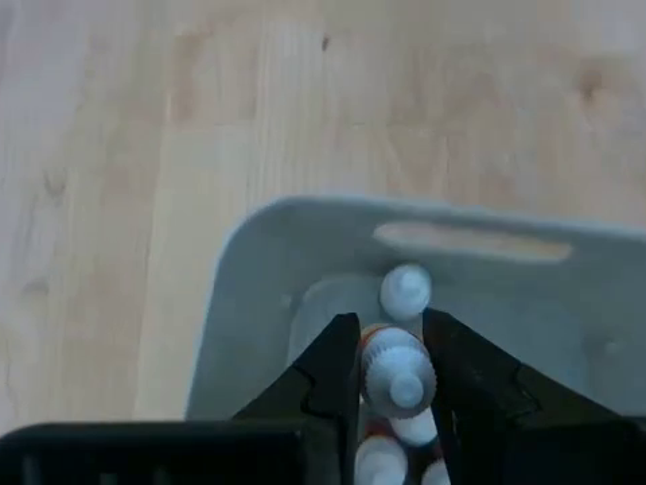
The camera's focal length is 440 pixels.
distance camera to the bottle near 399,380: 0.08m
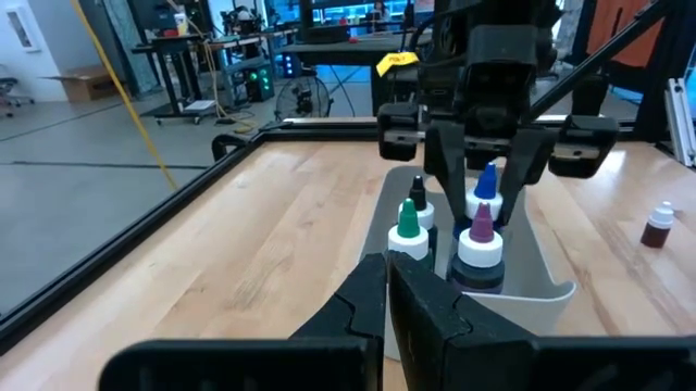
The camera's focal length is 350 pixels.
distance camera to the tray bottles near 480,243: 0.23m
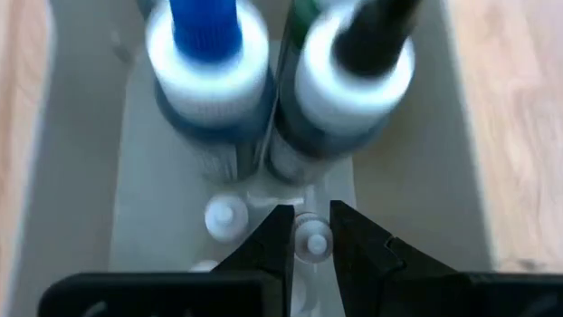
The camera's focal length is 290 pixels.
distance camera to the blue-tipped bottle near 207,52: 0.06m
